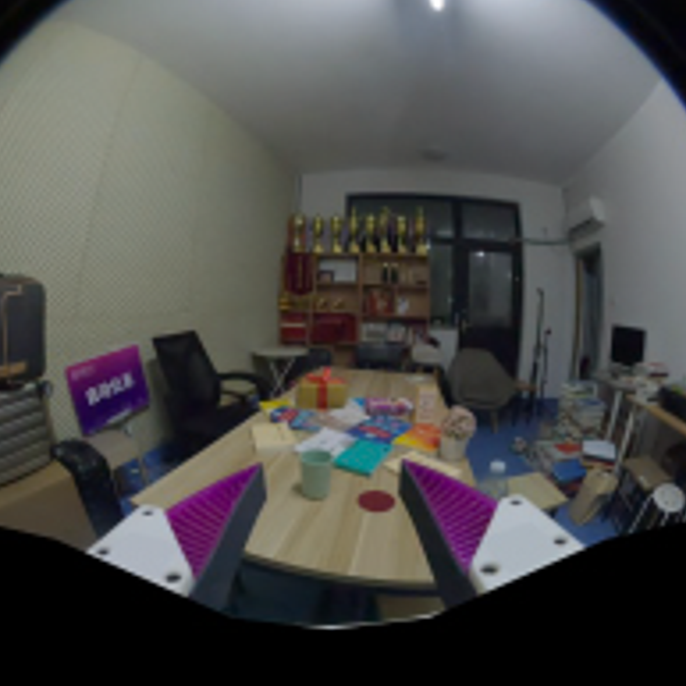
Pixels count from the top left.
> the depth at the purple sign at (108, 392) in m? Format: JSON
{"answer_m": 1.47}
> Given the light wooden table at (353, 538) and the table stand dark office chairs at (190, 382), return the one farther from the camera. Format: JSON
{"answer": "table stand dark office chairs"}
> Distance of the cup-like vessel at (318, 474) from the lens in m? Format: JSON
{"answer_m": 0.68}
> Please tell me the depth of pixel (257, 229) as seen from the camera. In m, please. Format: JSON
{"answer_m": 3.17}
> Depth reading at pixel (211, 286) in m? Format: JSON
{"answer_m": 2.55}
